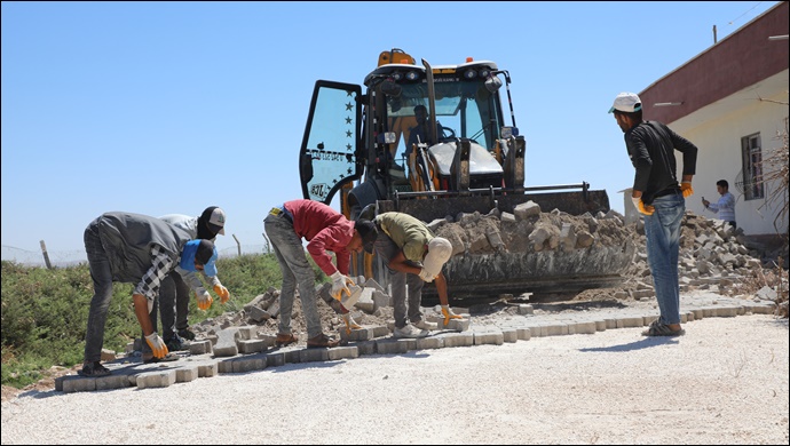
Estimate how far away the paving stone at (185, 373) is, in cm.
640.6
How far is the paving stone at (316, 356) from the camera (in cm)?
708.6
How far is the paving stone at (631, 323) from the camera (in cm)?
835.9
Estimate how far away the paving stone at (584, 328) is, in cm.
811.3
